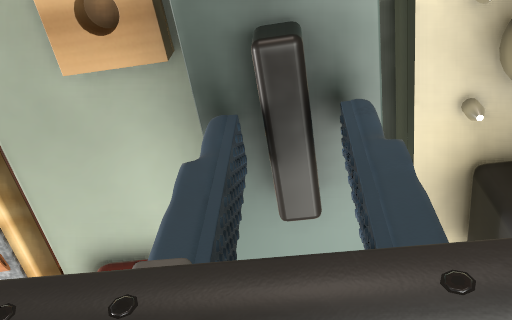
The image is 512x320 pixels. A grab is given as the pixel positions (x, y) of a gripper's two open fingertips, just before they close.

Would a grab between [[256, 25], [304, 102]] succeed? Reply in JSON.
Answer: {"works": false, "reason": "finger_hits_object"}

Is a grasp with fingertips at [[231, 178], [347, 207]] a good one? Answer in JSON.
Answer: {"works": true}

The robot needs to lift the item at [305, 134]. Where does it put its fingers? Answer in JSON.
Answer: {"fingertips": [[235, 126], [344, 112]]}

